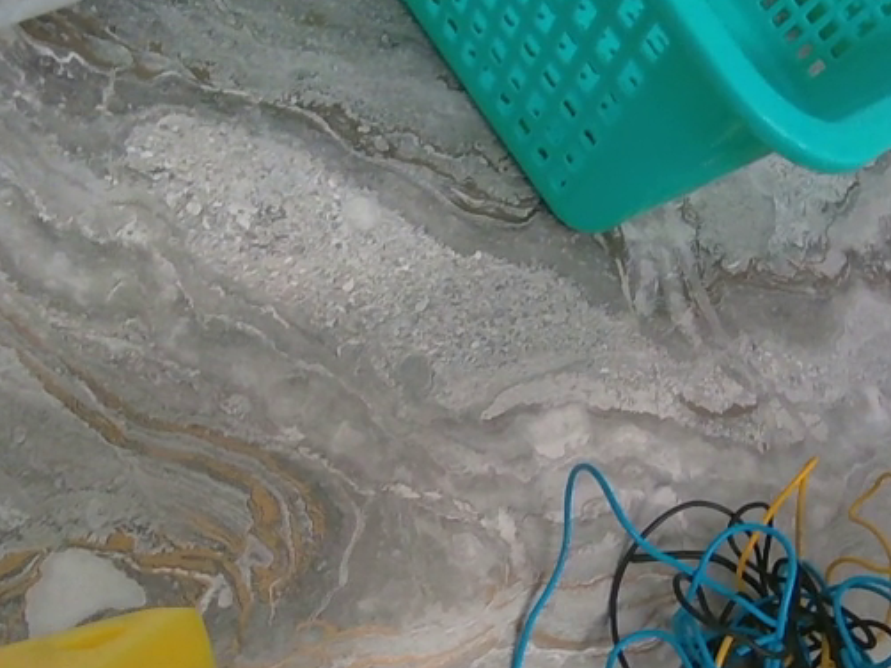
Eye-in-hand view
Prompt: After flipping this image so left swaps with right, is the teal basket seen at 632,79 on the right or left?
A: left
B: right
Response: A: left

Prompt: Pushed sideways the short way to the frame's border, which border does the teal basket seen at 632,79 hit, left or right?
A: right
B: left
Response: A: right

